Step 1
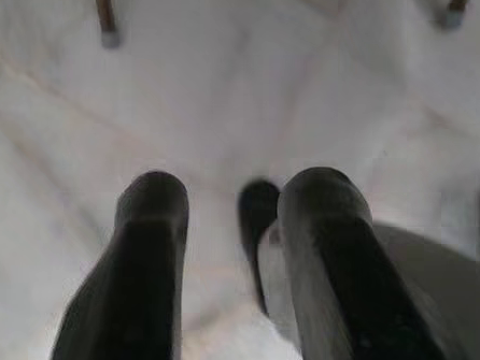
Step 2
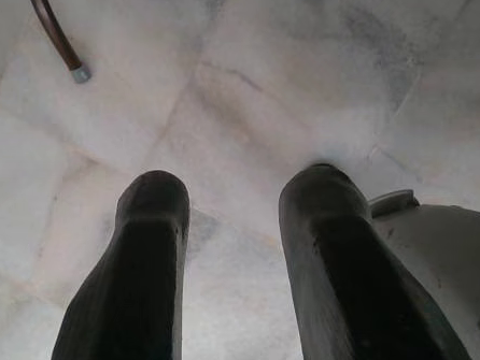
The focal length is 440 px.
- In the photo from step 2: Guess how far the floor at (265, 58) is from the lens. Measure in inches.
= 23.9
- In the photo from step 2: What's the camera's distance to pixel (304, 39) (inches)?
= 23.7
